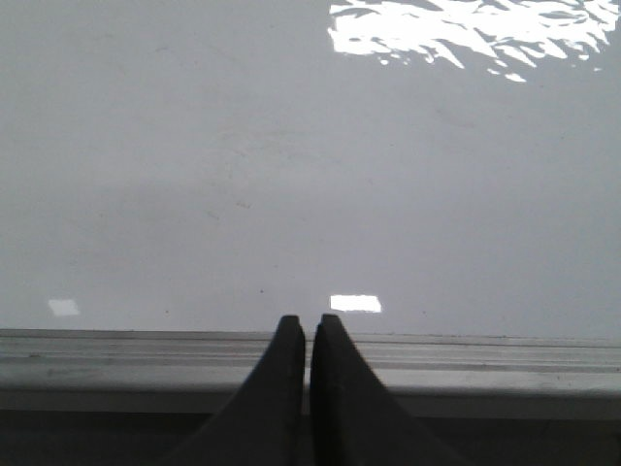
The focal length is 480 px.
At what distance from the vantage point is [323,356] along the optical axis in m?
0.092

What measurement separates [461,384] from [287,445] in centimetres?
9.7

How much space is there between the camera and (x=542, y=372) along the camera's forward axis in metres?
0.150

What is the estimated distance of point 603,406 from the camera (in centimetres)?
15.3

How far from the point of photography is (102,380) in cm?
13.5

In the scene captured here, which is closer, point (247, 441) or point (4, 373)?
point (247, 441)

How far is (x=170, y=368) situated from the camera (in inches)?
5.47

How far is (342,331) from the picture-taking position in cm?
10.3

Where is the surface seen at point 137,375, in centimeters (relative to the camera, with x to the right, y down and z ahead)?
(-4.9, 4.6, 13.7)

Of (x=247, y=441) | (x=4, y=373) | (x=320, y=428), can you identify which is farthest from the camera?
(x=4, y=373)

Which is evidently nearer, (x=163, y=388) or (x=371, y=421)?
(x=371, y=421)

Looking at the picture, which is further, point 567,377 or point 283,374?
point 567,377

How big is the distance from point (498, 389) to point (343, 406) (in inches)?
3.54

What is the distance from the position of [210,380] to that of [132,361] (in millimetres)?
23

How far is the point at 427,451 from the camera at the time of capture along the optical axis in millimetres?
64

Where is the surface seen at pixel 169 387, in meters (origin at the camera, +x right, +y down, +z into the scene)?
(-0.040, 0.049, 0.137)

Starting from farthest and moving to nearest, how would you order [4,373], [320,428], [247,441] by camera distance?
1. [4,373]
2. [320,428]
3. [247,441]

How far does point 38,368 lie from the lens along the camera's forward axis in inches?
5.34

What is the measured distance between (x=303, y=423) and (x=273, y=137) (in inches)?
4.86

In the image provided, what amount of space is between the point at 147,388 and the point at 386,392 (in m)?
0.083

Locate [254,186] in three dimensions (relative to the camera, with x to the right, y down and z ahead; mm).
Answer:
(-22, -10, 186)

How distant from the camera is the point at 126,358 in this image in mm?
140
